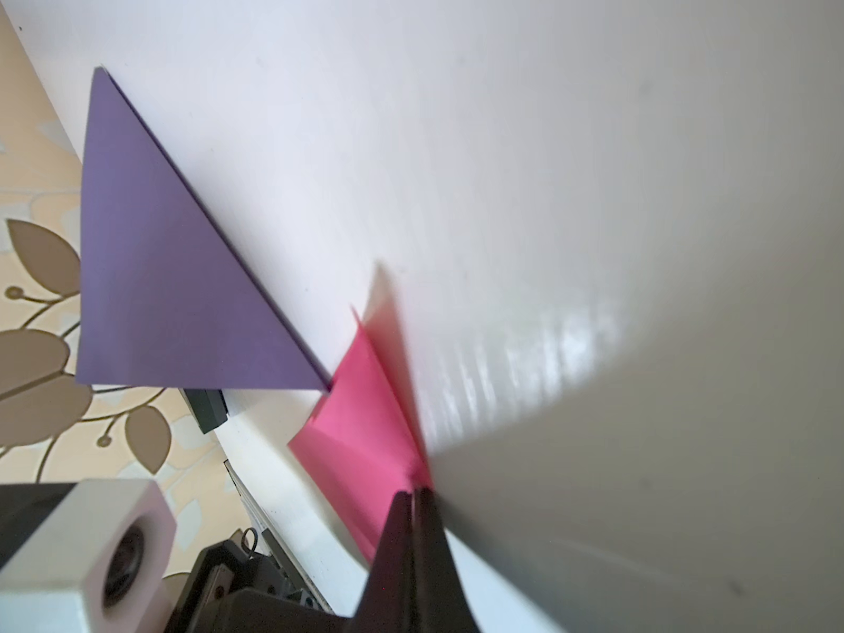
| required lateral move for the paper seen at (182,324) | left |
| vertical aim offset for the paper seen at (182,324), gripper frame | 2.2 cm up |
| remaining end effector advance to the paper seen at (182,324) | 5.8 cm |
